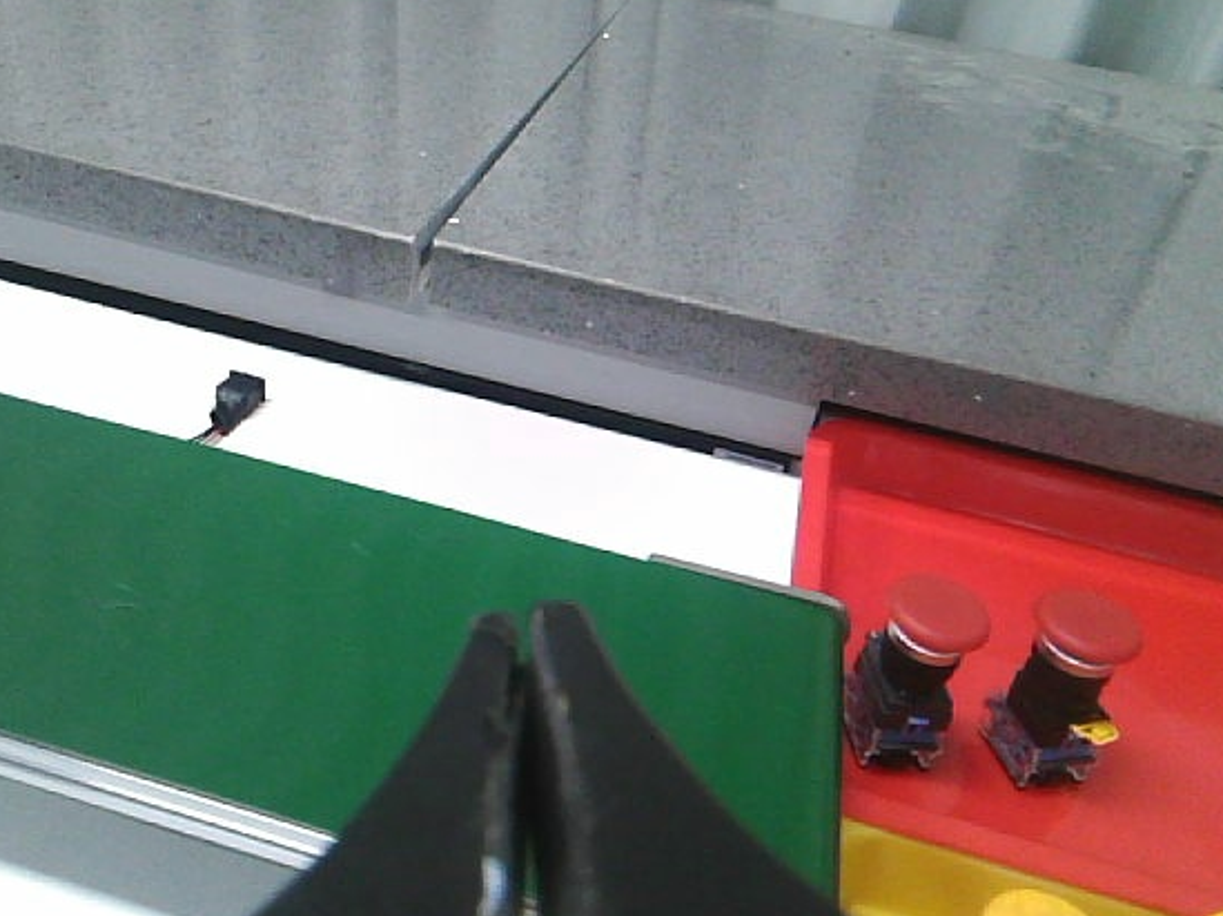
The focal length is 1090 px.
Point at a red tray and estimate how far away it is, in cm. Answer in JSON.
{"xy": [898, 500], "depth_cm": 58.9}
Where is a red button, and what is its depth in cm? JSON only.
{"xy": [938, 616], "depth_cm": 40.8}
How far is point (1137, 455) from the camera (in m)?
0.535
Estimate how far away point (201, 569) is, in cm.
40.1
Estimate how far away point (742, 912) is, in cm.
6.4
